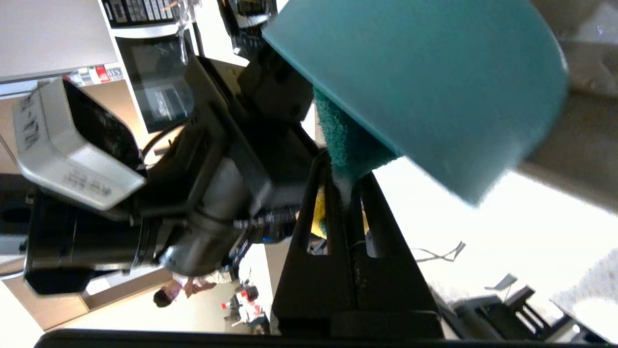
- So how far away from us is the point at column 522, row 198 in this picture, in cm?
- 25.5 cm
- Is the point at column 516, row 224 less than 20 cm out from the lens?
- No
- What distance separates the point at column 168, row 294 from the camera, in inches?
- 122.7 in
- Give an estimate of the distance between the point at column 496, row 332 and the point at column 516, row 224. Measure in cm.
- 38.7 cm
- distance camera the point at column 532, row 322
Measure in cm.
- 75.7 cm
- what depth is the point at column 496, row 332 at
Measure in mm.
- 539 mm
